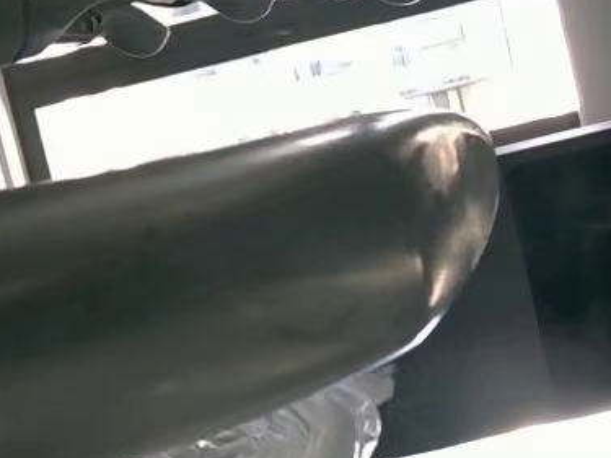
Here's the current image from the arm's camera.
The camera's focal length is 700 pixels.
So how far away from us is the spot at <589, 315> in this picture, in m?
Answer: 0.358 m
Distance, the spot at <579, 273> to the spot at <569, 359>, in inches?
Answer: 1.7 in
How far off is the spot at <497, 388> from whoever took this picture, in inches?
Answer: 14.2 in
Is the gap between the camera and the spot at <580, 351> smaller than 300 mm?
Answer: No
